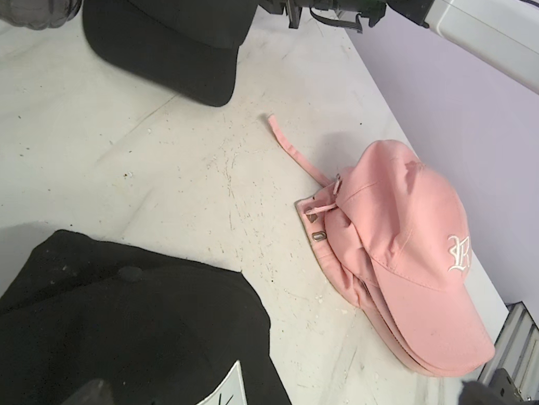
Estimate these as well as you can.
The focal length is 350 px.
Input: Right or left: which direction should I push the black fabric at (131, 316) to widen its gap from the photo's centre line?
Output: Left.
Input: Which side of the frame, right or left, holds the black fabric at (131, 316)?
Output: Left.
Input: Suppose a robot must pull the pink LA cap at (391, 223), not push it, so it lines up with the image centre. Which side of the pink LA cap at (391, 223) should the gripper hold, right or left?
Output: Left.
